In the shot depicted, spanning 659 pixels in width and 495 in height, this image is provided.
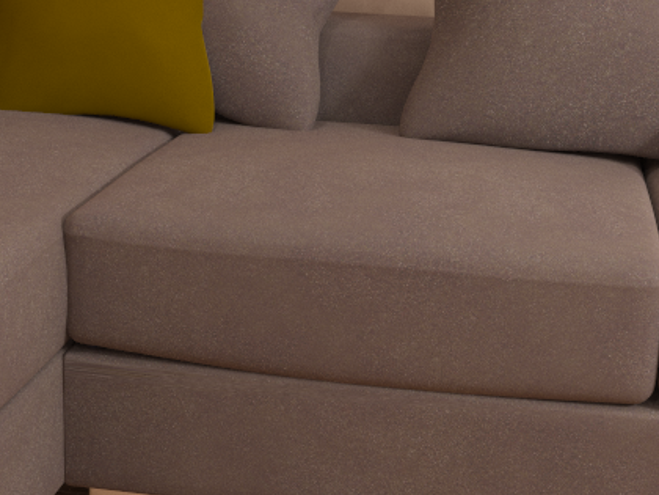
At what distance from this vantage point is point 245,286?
7.49ft

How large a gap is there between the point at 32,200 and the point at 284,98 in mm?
806

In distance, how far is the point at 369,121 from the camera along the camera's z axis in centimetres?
320

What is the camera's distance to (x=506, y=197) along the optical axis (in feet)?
8.02

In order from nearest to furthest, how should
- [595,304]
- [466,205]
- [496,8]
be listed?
[595,304] → [466,205] → [496,8]

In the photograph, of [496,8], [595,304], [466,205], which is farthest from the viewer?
[496,8]

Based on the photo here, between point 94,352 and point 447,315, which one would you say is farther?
point 94,352

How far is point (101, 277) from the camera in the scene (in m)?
2.33

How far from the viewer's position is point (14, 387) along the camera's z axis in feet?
7.11

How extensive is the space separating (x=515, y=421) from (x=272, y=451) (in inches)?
16.3

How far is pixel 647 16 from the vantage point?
9.13ft

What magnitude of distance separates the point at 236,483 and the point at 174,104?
92 cm

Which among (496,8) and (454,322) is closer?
(454,322)

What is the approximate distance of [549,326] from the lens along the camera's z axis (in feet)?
7.29

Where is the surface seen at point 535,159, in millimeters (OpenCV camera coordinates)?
(411, -176, 2788)

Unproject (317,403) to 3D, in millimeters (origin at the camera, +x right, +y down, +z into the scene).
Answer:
(-20, 260, 2331)

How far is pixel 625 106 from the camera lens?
9.21ft

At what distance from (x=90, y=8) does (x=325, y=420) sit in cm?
112

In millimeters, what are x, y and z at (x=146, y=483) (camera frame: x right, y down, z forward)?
(-320, 411, 2427)

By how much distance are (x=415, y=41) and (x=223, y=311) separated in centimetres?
107

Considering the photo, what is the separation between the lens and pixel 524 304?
2215 millimetres

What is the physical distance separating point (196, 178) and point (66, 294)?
336 mm
